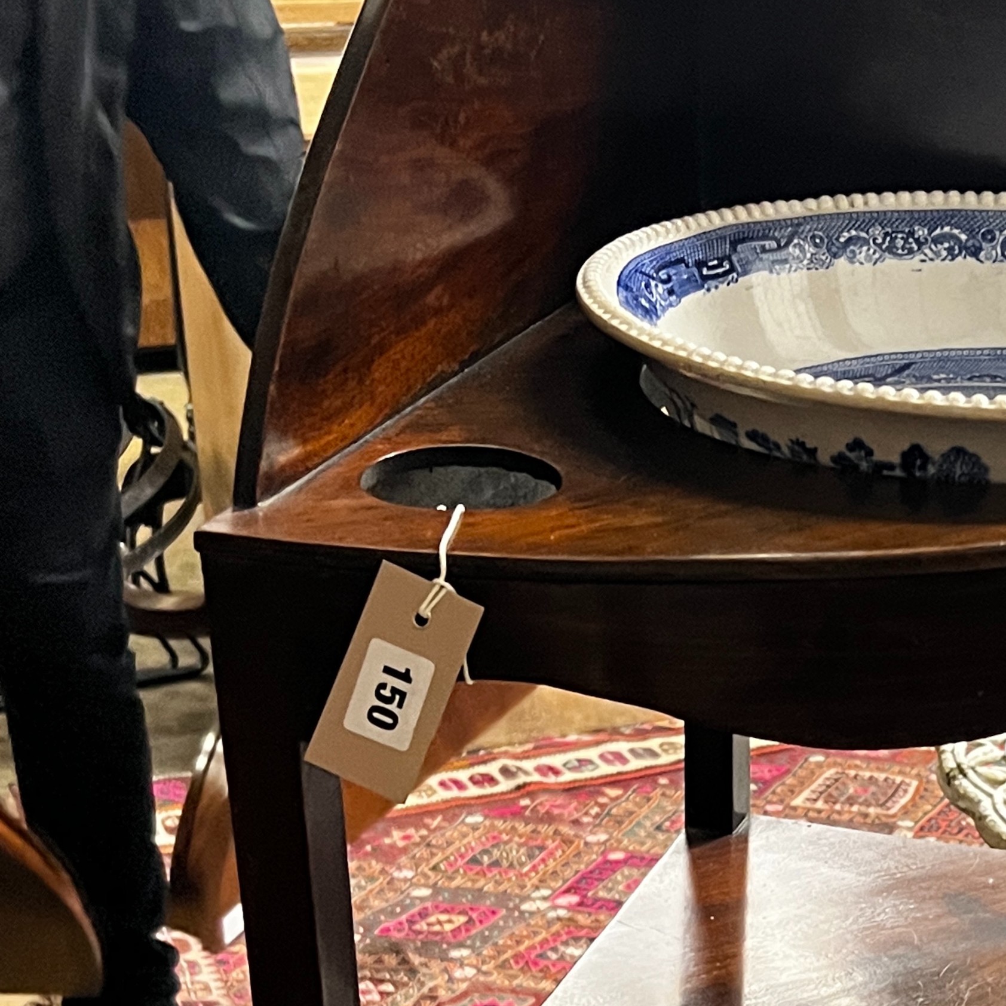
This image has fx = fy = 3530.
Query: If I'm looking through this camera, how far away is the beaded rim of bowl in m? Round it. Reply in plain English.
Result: From the viewpoint of this photo, the beaded rim of bowl is 1.4 metres away.
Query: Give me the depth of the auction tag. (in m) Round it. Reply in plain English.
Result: The photo places the auction tag at a depth of 1.4 metres.
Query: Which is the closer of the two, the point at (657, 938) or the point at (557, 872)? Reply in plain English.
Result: Of the point at (657, 938) and the point at (557, 872), the camera is closer to the point at (657, 938).
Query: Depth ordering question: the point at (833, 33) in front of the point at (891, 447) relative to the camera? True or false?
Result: false
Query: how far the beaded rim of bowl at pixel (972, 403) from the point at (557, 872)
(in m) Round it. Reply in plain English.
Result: Taking depth into account, the beaded rim of bowl at pixel (972, 403) and the point at (557, 872) are 2.3 metres apart.
